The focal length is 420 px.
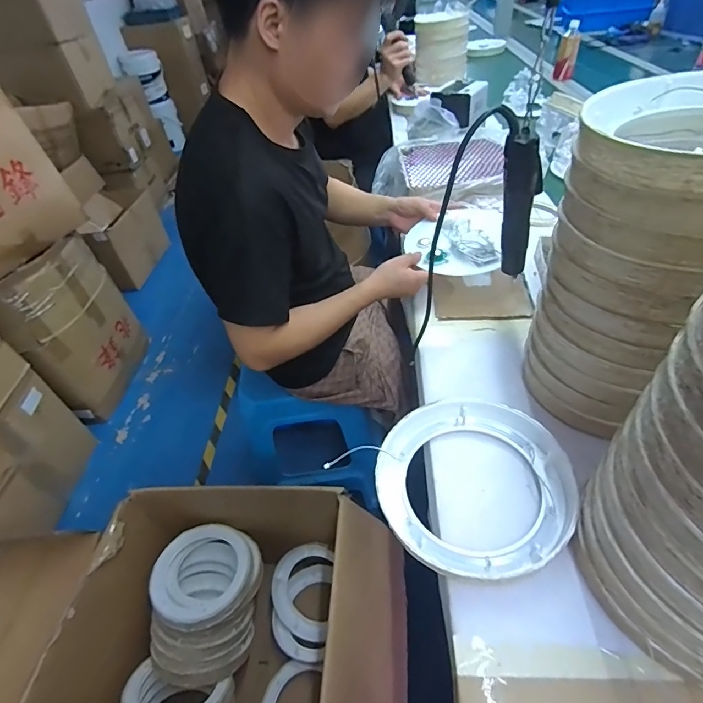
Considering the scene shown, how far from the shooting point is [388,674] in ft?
2.38

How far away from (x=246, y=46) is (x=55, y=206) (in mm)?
1220

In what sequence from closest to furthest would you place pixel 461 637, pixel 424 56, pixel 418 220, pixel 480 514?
1. pixel 461 637
2. pixel 480 514
3. pixel 418 220
4. pixel 424 56

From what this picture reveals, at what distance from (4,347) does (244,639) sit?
1103mm

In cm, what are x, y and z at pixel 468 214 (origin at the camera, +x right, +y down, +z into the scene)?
(21.6, -25.4, 76.9)

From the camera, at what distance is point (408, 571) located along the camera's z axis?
89.0cm

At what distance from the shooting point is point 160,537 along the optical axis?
3.173 ft

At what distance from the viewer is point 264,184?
55.9 cm

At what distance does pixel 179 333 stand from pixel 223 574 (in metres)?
1.36

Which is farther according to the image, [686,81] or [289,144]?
[289,144]

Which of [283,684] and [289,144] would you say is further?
[283,684]

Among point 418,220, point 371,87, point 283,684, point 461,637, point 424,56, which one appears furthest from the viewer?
point 424,56

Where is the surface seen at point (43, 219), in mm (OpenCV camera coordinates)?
(-1020, -439, 1378)

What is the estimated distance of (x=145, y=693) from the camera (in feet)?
2.94

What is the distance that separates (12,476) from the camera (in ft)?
4.10

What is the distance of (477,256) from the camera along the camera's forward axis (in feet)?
2.40

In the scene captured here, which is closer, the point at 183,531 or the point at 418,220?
the point at 418,220

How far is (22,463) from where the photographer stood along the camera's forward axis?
4.189ft

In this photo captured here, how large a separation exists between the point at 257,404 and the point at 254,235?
51.9 centimetres

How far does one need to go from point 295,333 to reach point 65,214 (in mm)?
1273

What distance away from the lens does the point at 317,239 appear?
74.7 centimetres

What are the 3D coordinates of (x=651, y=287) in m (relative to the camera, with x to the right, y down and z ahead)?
(0.274, -0.059, 0.380)
